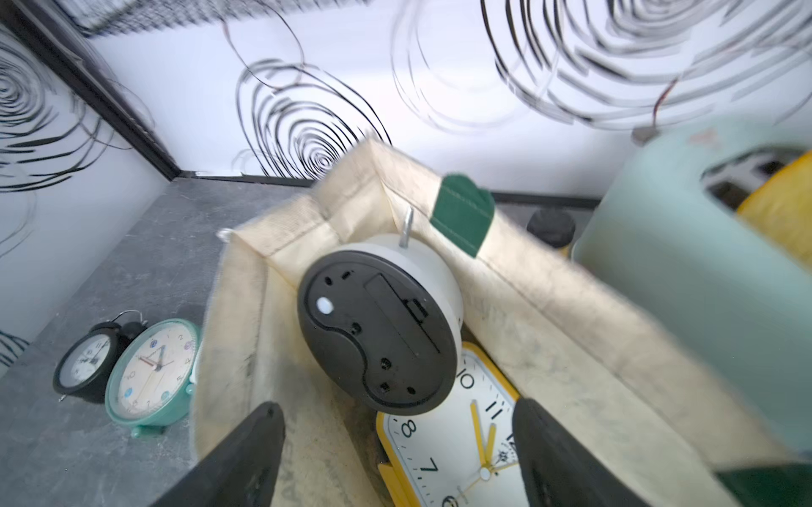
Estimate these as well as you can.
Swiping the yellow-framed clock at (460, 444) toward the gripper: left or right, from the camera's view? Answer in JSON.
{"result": "left"}
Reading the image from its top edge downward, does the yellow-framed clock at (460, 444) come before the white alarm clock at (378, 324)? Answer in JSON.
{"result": "no"}
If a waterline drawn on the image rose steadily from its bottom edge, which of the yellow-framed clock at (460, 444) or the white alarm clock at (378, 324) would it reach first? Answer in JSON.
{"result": "the yellow-framed clock"}
